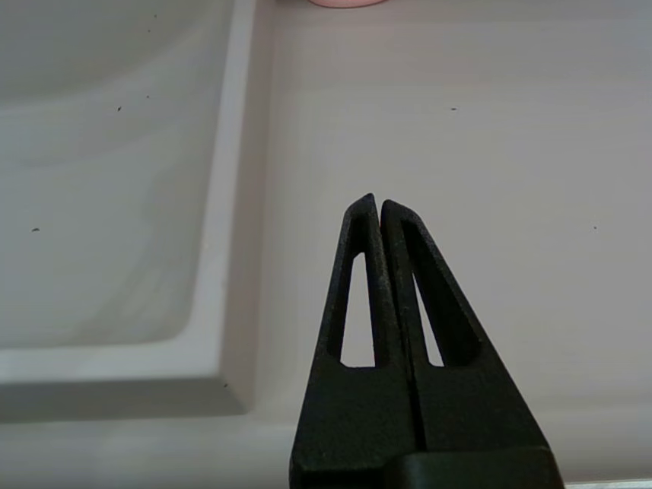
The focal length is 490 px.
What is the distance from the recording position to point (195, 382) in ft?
0.725

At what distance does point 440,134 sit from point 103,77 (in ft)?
0.977

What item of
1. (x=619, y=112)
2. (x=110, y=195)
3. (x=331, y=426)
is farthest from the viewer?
(x=110, y=195)

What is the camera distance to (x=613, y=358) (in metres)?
0.251

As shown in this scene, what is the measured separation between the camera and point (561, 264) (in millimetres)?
280

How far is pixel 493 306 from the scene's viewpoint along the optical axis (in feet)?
0.890

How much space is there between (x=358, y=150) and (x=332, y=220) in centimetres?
5.9

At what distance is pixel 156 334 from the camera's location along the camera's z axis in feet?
0.992

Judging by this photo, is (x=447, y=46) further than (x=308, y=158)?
Yes

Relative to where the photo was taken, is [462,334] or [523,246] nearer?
[462,334]

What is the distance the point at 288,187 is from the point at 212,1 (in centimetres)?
17.6

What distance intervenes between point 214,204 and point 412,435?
0.209m

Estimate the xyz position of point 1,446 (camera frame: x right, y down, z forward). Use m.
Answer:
(-0.168, 0.104, 0.259)

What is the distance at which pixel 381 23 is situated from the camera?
0.394m

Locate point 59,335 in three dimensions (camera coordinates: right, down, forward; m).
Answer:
(-0.173, 0.059, 0.324)

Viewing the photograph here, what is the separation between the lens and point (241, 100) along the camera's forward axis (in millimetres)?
294

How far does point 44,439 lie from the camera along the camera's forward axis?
0.259 m

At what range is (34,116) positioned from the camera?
441 millimetres

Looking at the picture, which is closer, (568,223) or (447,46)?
(568,223)

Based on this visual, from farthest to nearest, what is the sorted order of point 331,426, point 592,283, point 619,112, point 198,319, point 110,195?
point 110,195 > point 619,112 > point 592,283 > point 198,319 > point 331,426

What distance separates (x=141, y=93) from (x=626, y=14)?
41.1 cm

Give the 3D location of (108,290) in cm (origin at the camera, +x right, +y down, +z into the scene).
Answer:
(-14.5, 3.1, 33.1)

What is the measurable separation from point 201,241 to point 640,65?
345 millimetres
